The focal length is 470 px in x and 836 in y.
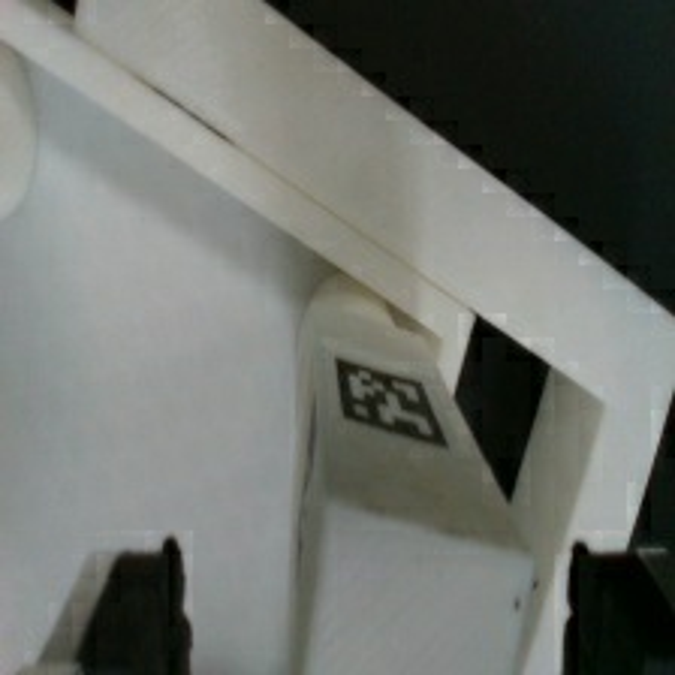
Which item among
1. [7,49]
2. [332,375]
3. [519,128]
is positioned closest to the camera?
[332,375]

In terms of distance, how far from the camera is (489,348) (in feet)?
0.533

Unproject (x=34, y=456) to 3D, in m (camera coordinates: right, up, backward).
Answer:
(-0.097, -0.022, -0.151)

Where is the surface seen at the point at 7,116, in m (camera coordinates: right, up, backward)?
(-0.092, 0.033, -0.130)

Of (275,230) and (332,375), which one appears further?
(275,230)

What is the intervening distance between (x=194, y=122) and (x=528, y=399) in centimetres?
12.0

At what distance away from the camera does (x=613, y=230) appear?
160 mm

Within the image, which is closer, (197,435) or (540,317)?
(540,317)

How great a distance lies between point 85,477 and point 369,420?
112 millimetres

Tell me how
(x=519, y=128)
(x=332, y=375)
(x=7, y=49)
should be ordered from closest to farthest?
(x=332, y=375), (x=7, y=49), (x=519, y=128)

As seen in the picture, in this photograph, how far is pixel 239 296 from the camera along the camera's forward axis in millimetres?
149

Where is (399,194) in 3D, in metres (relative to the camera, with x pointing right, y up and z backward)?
(0.015, 0.020, -0.124)

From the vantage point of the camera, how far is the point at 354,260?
12.5 cm

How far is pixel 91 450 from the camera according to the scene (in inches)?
5.98

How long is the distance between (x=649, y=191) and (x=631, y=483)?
0.188ft

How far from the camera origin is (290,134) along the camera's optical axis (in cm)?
11.9

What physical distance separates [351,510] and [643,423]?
0.379 feet

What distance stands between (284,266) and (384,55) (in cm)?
4.7

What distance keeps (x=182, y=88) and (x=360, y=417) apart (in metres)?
0.066

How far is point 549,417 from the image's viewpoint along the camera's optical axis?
0.158 m

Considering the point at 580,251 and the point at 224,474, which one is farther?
the point at 224,474

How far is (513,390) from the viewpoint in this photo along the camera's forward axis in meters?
0.165

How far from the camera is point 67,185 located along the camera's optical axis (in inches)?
5.51
